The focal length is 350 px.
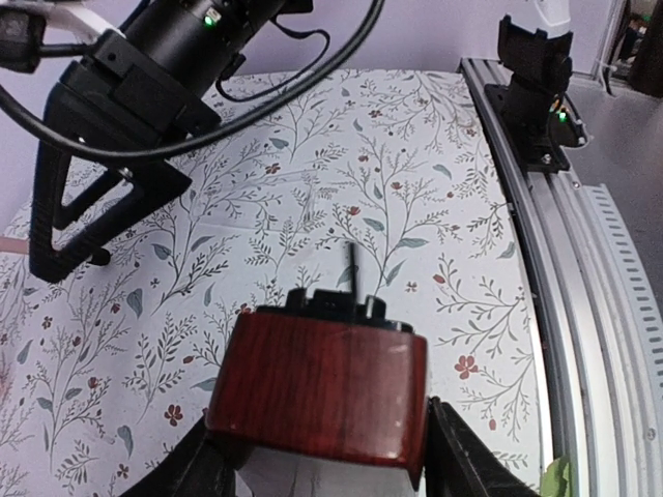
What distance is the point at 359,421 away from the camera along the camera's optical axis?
5.8cm

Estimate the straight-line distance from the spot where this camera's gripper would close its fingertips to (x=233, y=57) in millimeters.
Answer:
168

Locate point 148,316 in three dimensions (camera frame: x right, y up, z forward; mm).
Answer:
(-165, -67, 292)

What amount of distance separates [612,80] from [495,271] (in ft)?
1.968

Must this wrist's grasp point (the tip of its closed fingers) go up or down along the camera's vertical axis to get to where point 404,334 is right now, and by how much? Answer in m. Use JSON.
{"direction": "up", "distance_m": 0.034}

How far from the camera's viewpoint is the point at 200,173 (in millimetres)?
407

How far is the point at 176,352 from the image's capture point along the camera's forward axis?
26.9 cm

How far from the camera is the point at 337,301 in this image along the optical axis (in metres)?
0.068

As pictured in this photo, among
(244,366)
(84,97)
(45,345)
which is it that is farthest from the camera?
(45,345)

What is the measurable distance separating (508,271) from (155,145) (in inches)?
11.26

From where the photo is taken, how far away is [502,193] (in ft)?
1.156

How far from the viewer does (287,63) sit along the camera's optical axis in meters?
0.590

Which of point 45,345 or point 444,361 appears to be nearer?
point 444,361

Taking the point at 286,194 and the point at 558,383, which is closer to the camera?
the point at 558,383

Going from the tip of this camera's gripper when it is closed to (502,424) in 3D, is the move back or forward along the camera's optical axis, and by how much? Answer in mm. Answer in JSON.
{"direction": "forward", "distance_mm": 116}

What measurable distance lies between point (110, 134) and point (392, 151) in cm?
33.7

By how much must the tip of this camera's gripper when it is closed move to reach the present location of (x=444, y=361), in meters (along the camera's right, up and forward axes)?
(0.087, -0.037, 0.152)

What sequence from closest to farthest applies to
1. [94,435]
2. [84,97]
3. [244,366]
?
[244,366] → [84,97] → [94,435]

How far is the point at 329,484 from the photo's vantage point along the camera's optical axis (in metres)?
0.067

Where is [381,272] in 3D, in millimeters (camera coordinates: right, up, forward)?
(46, -25, 299)

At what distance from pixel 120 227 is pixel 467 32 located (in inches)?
24.60

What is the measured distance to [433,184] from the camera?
35.7cm

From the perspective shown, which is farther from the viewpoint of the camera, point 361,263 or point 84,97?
point 361,263

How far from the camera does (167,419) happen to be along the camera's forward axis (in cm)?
23.3

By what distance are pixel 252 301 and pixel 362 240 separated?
11.3 cm

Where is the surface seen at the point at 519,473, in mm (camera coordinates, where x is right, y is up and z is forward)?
(133, -160, 185)

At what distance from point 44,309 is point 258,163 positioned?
0.309 meters
